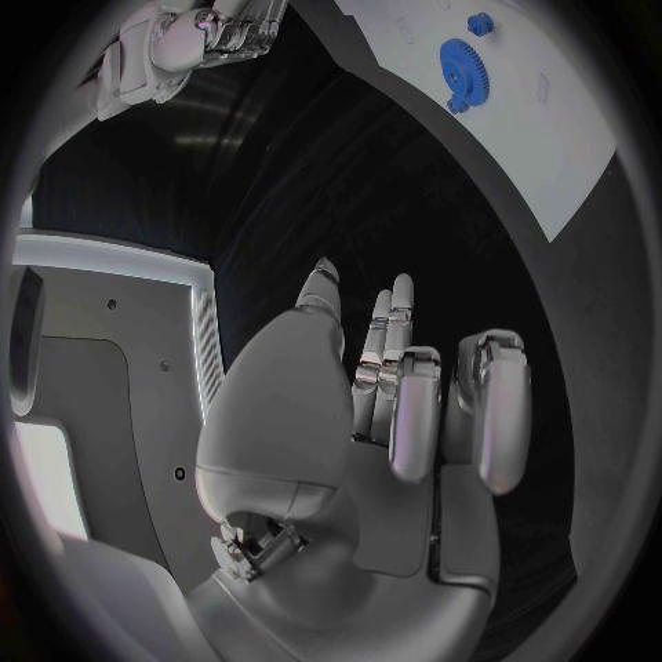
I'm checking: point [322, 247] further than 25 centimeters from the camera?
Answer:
yes
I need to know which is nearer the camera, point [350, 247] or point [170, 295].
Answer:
Point [350, 247] sits closer.
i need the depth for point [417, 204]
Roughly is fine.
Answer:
32 centimeters, roughly.
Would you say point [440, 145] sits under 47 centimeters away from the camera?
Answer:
yes
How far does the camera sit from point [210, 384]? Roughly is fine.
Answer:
Estimated at 94 centimeters.
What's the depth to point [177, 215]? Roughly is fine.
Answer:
About 98 centimeters from the camera.
